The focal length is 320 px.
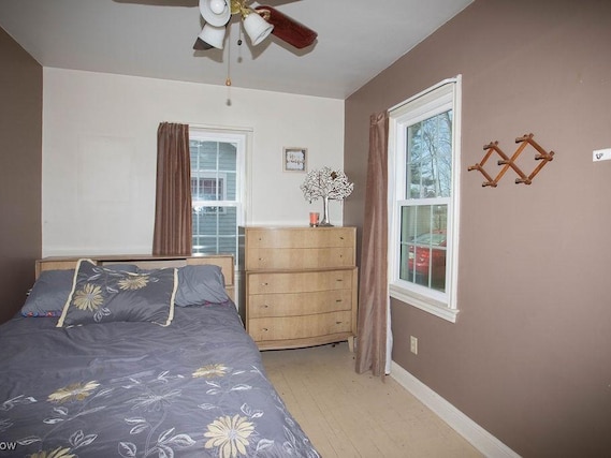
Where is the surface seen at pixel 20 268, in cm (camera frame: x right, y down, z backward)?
(-227, 32, -251)

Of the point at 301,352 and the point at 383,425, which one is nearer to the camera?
the point at 383,425

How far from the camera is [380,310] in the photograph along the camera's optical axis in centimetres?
260

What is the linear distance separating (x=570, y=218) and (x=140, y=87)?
341 cm

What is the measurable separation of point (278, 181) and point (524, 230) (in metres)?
2.33

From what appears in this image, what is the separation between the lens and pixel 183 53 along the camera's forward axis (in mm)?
2547

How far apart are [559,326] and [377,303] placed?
4.33ft

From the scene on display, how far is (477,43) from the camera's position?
1865 mm

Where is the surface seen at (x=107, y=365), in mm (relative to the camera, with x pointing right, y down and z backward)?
(-864, 596, -1384)

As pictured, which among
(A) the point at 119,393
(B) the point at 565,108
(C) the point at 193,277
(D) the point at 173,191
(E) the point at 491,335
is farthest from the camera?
(D) the point at 173,191

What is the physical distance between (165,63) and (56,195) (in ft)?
5.04

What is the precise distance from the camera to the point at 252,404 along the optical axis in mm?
1097

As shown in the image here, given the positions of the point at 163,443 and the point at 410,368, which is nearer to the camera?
the point at 163,443

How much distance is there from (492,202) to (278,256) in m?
1.73

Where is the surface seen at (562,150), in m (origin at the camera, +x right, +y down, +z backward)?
(1.13, -0.34, -1.42)

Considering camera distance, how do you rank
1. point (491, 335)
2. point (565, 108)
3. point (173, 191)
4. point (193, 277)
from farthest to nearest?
1. point (173, 191)
2. point (193, 277)
3. point (491, 335)
4. point (565, 108)

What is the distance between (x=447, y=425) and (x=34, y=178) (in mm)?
3673

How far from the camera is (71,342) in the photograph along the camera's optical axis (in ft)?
5.28

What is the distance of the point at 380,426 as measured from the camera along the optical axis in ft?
6.59

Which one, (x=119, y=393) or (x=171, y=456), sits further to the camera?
(x=119, y=393)

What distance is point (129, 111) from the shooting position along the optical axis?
2.98m

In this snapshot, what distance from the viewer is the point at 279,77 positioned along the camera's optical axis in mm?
2999

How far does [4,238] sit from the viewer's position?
2.30 meters
